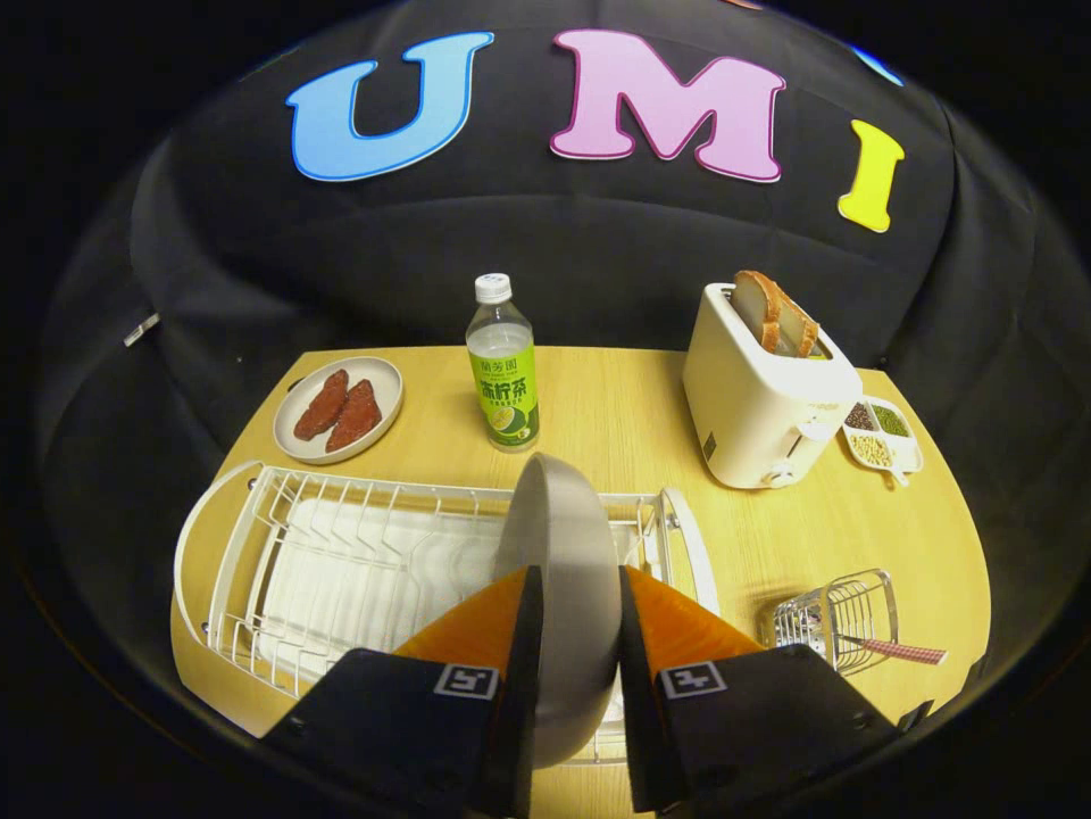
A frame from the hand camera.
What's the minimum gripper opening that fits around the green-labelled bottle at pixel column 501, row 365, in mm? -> 55
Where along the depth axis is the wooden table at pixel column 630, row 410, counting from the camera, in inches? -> 17.5
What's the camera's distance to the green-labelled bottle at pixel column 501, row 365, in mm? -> 305
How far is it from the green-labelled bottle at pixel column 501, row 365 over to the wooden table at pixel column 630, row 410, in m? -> 0.191
